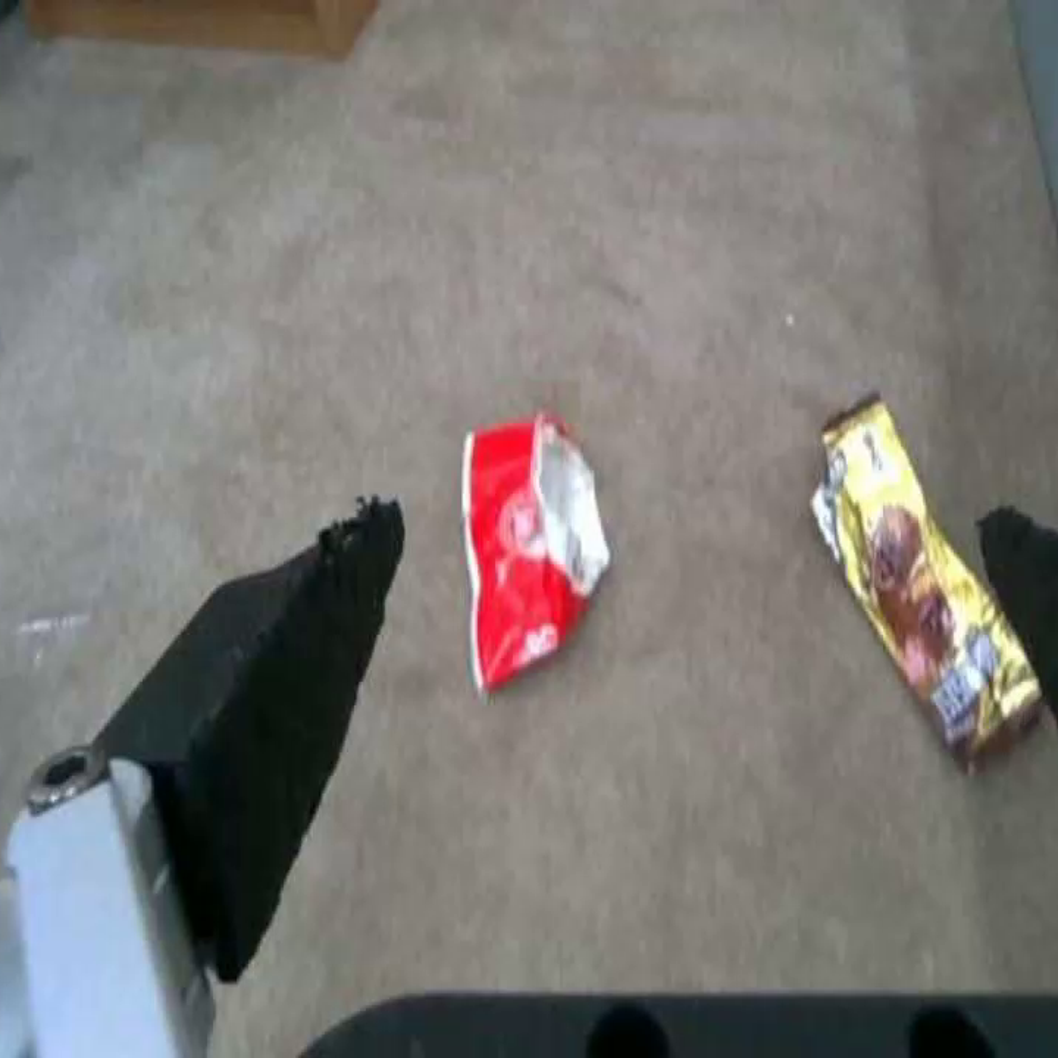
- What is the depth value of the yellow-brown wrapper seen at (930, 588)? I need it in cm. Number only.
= 48.7
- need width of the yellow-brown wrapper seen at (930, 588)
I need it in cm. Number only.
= 7.3
